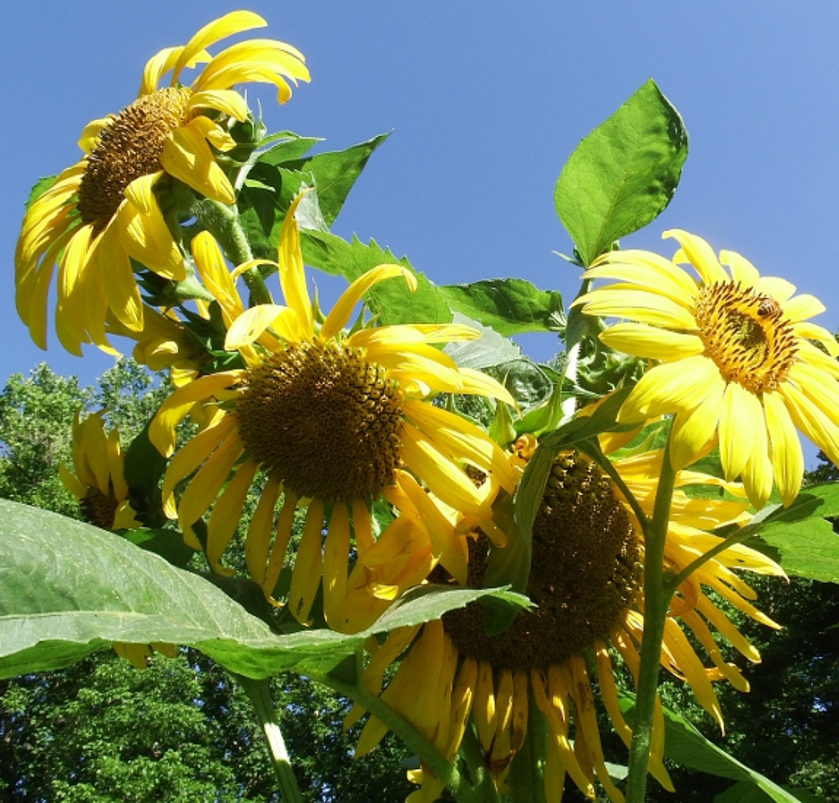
[request] Please report the distance between the lens and the flower disk florets at 561,574. [centimeters]
[reply] 65.5 cm
[request] Please tell me how long the yellow sunflower petal at 295,270 is. [centimeters]
[reply] 6.9 cm
[request] What distance is the green sunflower leaf at 622,173 from the camera at? [centimeters]
[reply] 67.7 cm
[request] Tell me the width of the flower disk florets at 561,574 in the real world. [centimeters]
[reply] 10.5 cm
[request] How wide is the green sunflower leaf at 622,173 from the gripper's point of view? [centimeters]
[reply] 5.5 cm
